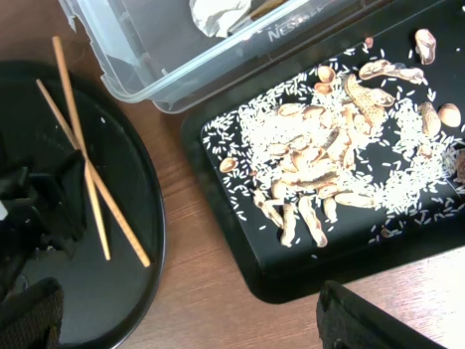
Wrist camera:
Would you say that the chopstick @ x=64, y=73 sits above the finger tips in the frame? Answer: Yes.
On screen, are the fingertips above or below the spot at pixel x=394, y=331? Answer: Above.
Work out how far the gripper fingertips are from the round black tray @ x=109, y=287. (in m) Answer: Roughly 0.302 metres.
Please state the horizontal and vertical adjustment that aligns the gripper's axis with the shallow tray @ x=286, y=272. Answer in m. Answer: Right 0.095 metres / down 0.142 metres.
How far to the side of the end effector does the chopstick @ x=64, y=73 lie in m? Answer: Left 0.134 metres.
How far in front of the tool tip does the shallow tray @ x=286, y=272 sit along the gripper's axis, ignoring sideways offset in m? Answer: Roughly 0.175 metres.
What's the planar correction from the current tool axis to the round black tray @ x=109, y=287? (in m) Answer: Left 0.091 metres / down 0.196 metres.
